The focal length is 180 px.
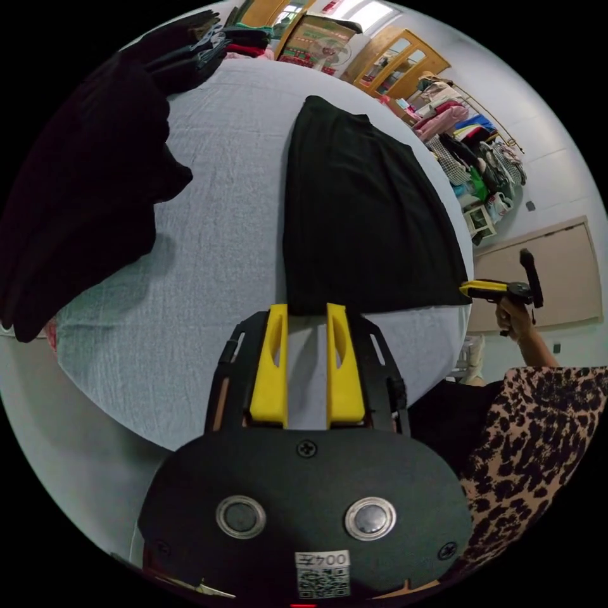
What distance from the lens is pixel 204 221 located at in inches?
6.95

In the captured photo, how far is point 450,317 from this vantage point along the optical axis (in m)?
0.36

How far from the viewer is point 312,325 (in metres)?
0.21

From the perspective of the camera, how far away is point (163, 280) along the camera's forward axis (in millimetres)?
154

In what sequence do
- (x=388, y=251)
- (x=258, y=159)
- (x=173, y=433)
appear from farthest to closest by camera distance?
(x=388, y=251)
(x=258, y=159)
(x=173, y=433)

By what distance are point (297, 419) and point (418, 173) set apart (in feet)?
2.23

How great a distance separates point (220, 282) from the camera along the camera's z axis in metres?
0.18

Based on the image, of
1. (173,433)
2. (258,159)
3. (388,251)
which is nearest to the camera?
(173,433)

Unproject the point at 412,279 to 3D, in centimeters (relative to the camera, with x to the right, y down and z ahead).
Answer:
(19.9, -5.6, 29.8)

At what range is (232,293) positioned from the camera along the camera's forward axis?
7.18 inches

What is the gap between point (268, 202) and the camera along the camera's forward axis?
8.26 inches

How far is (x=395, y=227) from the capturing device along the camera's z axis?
0.29 meters

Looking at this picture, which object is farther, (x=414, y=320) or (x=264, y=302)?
(x=414, y=320)

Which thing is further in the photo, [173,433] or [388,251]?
[388,251]

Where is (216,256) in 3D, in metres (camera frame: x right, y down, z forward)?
(-0.099, -0.059, 0.179)

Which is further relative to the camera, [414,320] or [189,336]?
[414,320]

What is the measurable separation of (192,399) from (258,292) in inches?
5.42

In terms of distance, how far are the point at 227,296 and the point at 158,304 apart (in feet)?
0.26

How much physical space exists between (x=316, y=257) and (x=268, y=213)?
84 millimetres

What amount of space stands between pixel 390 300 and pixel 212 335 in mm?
257

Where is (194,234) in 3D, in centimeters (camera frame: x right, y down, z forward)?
(-12.7, -8.6, 17.1)

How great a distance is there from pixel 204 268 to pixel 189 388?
0.422 feet

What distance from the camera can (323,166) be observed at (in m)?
0.24
